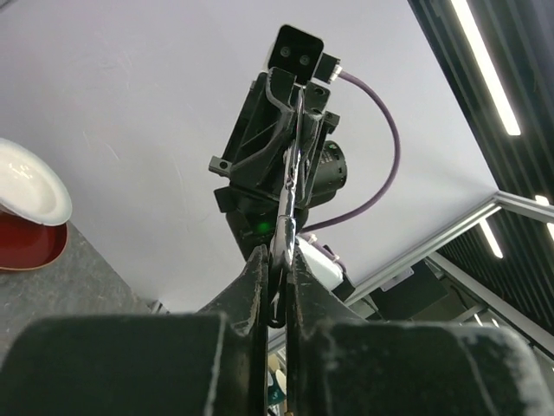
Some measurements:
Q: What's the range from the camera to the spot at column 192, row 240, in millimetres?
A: 870 mm.
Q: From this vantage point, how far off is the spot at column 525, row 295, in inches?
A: 127.0 in.
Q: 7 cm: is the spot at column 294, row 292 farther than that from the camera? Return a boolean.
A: True
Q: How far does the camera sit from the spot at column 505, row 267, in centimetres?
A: 337.0 cm.
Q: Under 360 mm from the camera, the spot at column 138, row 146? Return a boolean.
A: False
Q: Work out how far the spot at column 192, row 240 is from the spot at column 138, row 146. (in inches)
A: 10.3 in.
